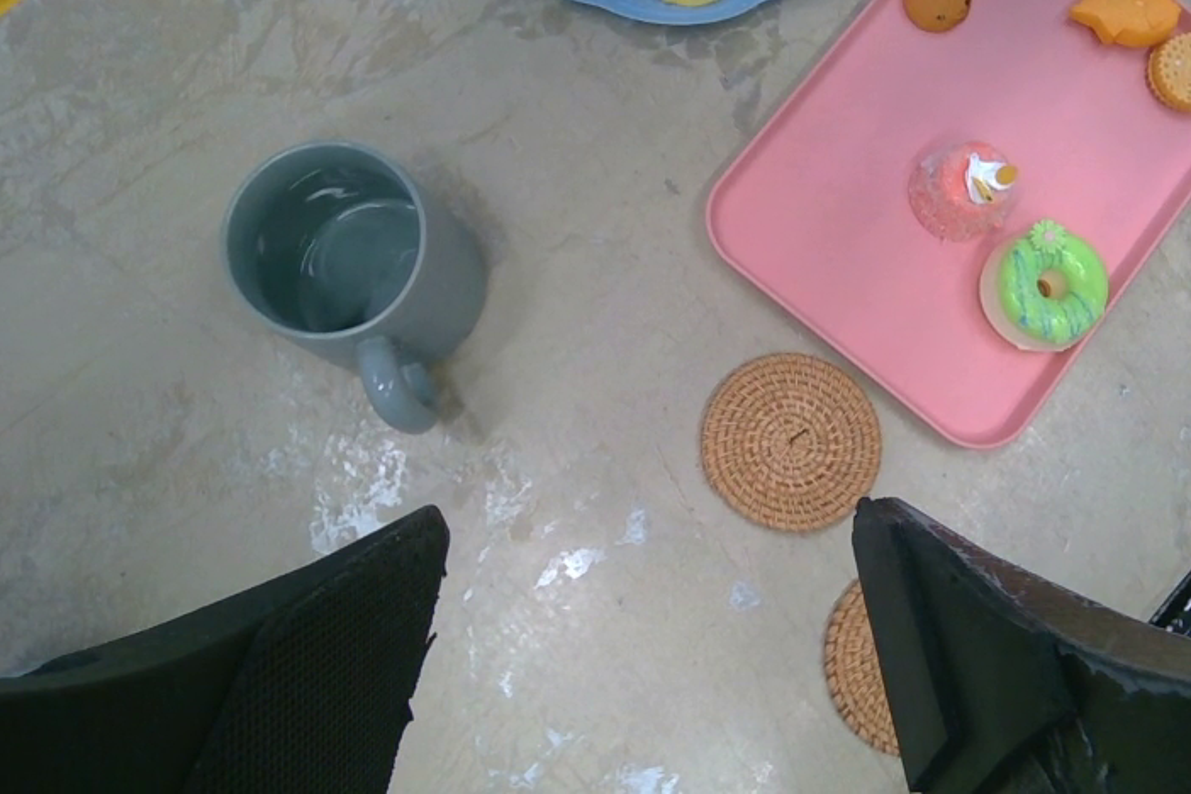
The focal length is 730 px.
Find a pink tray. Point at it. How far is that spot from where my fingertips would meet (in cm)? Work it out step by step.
Where the fingertips would meet: at (661, 517), depth ≈ 14.8 cm
Pink tray: at (852, 234), depth ≈ 42.1 cm
Forward = object depth - fingertip depth = 42.1 - 14.8 = 27.3 cm
Right of the fingertips ≈ 9.6 cm
Down from the fingertips ≈ -11.7 cm
Total distance = √(forward² + right² + down²) = √(27.3² + 9.6² + (-11.7)²) = 31.2 cm
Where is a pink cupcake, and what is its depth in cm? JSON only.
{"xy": [962, 187], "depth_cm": 39.9}
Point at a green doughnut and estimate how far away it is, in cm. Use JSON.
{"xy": [1044, 285], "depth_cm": 40.0}
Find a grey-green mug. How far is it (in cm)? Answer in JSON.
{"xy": [352, 268], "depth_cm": 39.0}
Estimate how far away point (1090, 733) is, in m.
0.067
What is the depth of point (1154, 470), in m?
0.421
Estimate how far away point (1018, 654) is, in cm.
8.0
